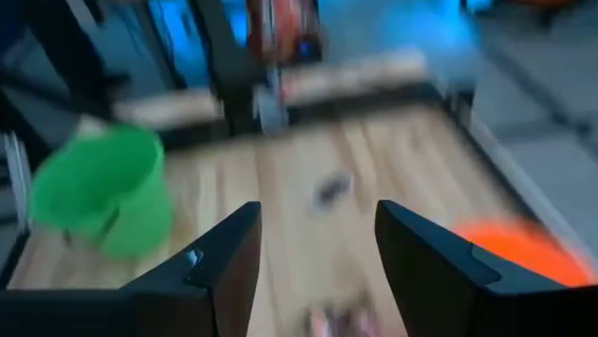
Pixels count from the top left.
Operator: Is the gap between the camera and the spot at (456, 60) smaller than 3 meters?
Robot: Yes
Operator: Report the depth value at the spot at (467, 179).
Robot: 0.53 meters
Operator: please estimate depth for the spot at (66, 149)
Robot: 0.47 meters
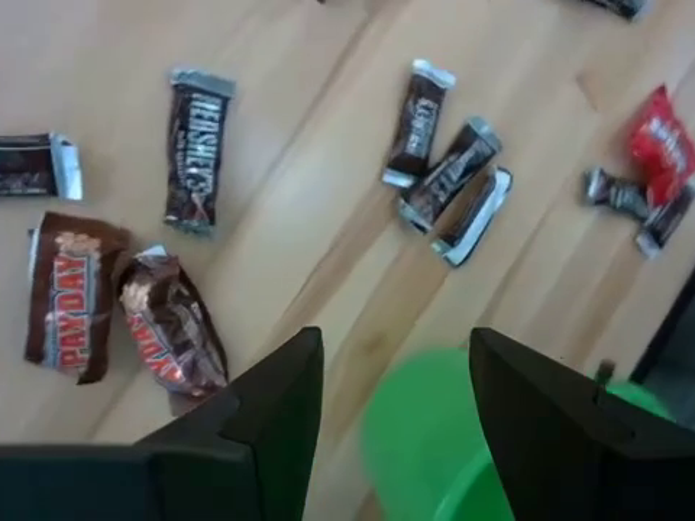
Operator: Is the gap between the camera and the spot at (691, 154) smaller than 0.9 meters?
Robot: Yes
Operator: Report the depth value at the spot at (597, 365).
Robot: 0.40 meters
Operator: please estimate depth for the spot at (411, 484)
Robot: 0.22 meters
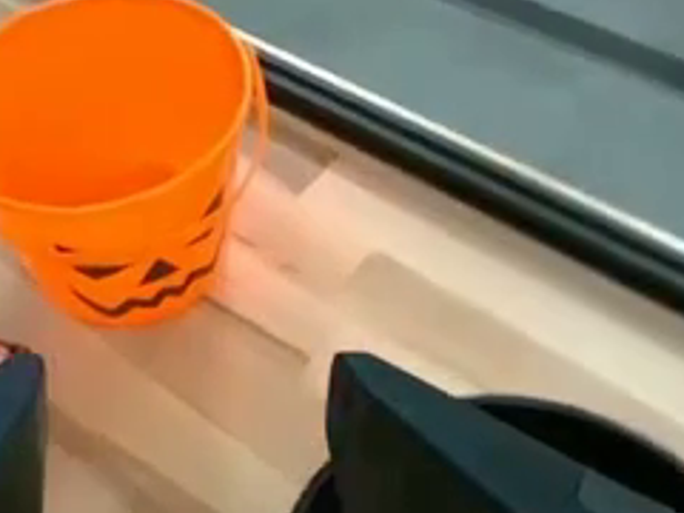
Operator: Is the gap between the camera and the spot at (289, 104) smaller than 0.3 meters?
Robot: No
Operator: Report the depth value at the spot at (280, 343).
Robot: 0.47 meters
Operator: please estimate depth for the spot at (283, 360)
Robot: 0.47 meters
